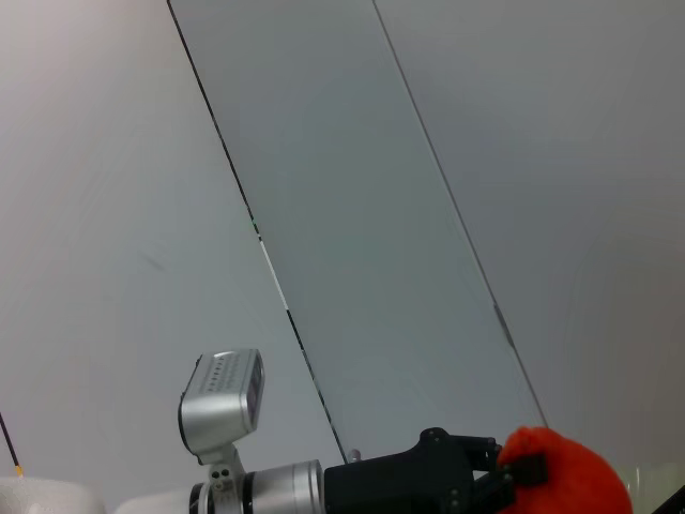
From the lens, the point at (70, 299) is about 820 mm away.
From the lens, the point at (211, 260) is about 929 mm away.
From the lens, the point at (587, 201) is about 552 mm away.
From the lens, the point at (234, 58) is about 898 mm away.
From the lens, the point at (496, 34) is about 570 mm away.
